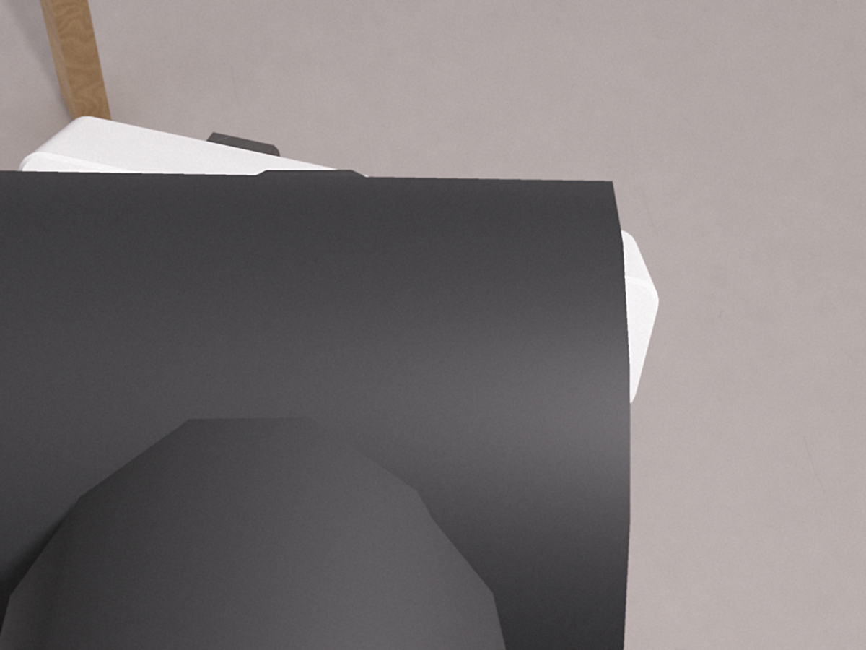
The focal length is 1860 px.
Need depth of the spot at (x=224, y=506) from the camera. Estimated at 24.5 cm.
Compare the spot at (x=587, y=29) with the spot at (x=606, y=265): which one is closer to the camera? The spot at (x=606, y=265), I think.
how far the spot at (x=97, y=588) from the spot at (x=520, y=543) Best guess: 5.8 cm.
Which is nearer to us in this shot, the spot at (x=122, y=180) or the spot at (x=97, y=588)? Looks like the spot at (x=97, y=588).
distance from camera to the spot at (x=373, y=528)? Roughly 24.8 cm from the viewpoint.
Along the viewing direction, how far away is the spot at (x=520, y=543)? The spot at (x=520, y=543) sits about 25.8 cm away.
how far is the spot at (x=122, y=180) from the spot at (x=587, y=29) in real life Estimated: 208.8 cm.
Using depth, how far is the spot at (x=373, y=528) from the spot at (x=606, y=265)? Around 5.4 cm, point to point.
